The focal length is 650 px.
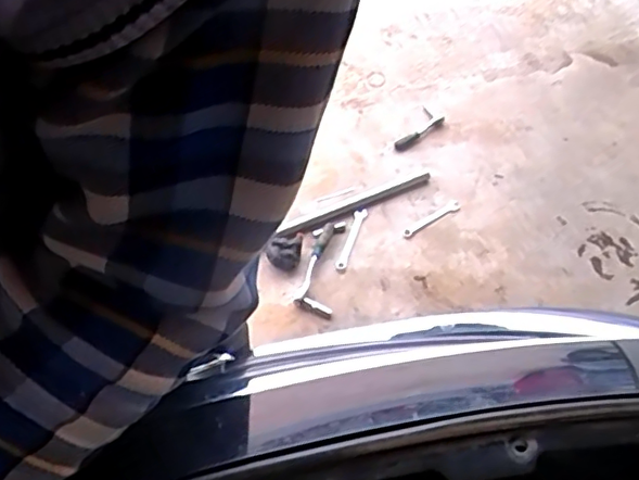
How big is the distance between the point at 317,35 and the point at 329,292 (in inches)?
47.54

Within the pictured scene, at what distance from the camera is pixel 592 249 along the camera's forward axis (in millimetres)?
1426

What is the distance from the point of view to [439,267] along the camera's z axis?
1.450 m

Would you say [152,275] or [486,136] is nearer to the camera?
[152,275]

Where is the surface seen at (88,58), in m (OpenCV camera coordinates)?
(-0.068, -0.053, 0.196)

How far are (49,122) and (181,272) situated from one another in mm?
82

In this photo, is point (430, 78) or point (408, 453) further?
point (430, 78)

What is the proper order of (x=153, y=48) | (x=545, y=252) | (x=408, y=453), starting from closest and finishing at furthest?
(x=153, y=48), (x=408, y=453), (x=545, y=252)

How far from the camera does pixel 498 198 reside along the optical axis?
1.527 m

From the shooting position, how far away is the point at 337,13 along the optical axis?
223 millimetres

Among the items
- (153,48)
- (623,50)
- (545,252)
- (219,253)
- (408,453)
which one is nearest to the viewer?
(153,48)

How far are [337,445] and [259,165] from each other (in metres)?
0.280

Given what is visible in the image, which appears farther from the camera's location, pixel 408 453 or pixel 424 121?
pixel 424 121

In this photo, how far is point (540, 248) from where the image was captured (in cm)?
144.5

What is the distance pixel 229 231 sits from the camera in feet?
0.892

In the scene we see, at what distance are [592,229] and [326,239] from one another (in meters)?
0.607

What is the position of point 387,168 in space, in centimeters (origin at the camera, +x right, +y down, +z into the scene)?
(16.5, -17.1, 156.8)

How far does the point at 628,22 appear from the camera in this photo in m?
1.847

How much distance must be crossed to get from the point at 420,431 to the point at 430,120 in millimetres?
1296

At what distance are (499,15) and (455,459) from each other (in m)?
1.670

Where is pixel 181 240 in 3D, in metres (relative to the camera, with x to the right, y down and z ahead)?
(-0.057, 0.000, 0.276)

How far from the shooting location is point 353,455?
1.537 ft

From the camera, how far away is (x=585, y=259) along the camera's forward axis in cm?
143.6
